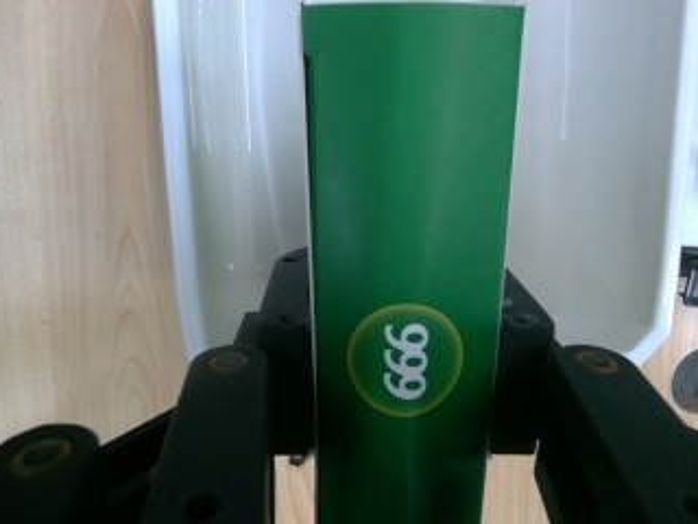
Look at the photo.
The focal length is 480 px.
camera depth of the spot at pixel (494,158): 0.064 m.
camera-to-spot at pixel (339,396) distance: 0.072 m.
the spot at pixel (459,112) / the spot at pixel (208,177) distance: 0.228 m.
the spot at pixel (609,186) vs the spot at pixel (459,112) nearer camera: The spot at pixel (459,112).
